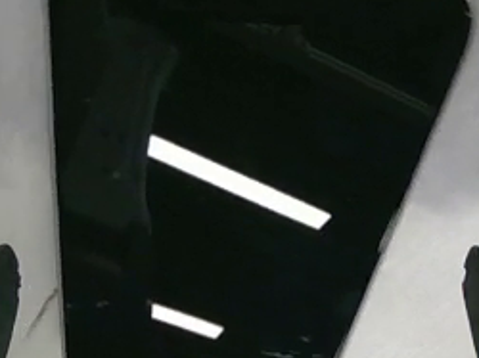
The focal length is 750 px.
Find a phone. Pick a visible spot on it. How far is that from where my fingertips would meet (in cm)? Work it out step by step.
Where the fingertips would meet: at (239, 261), depth ≈ 14.9 cm
Phone: at (253, 67), depth ≈ 13.2 cm
Forward = object depth - fingertip depth = 13.2 - 14.9 = -1.7 cm
Right of the fingertips ≈ 0.3 cm
Down from the fingertips ≈ -3.6 cm
Total distance = √(forward² + right² + down²) = √((-1.7)² + 0.3² + (-3.6)²) = 4.0 cm
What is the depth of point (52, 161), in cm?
15.5
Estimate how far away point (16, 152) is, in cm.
15.9
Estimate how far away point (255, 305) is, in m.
0.182
